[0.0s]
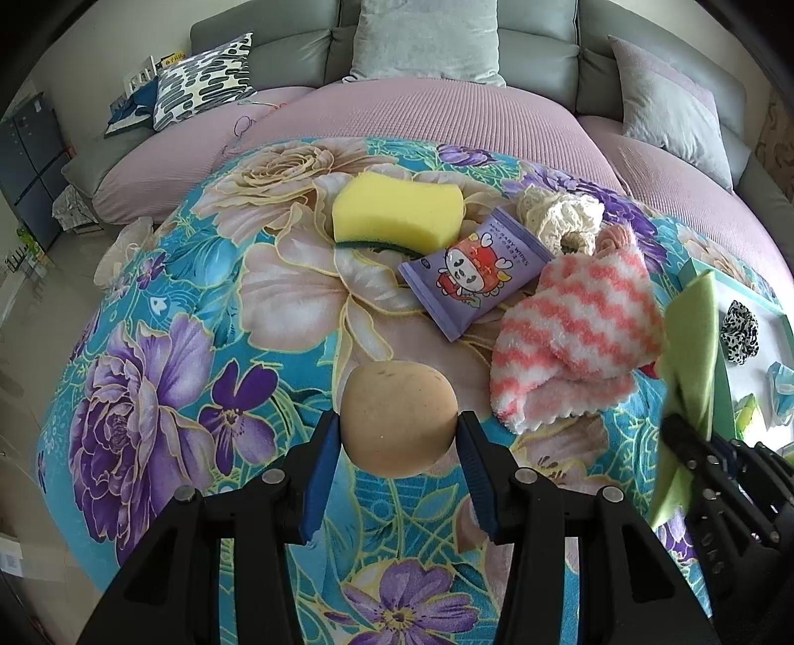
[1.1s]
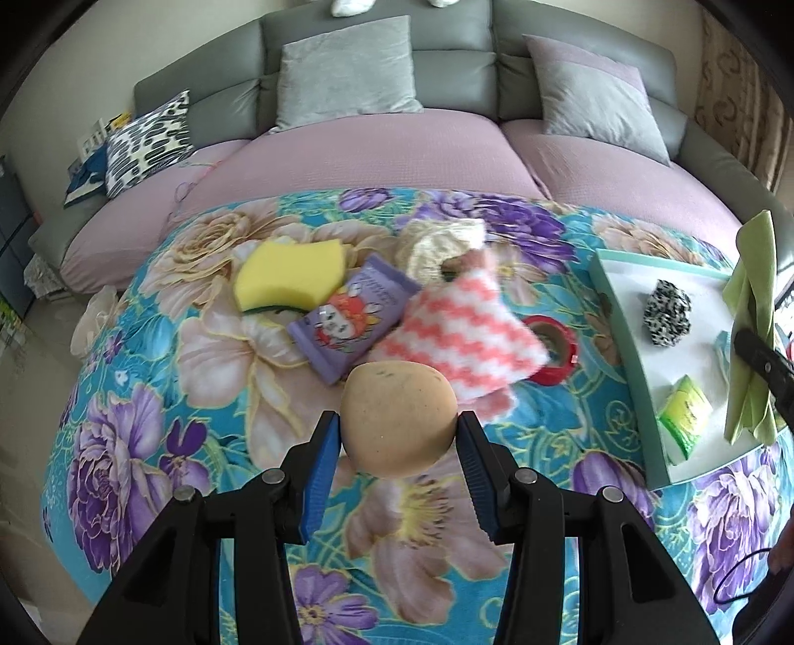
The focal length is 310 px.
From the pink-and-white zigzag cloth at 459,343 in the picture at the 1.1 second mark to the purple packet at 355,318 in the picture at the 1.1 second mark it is 91 millimetres.
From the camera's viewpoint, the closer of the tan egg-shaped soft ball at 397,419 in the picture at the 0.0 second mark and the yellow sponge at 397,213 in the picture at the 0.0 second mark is the tan egg-shaped soft ball.
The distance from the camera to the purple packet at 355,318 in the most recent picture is 228 millimetres.
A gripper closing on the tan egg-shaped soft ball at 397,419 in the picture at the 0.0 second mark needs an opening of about 44 millimetres.
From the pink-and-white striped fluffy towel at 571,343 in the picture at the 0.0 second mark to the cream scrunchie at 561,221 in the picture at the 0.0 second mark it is 123 millimetres.
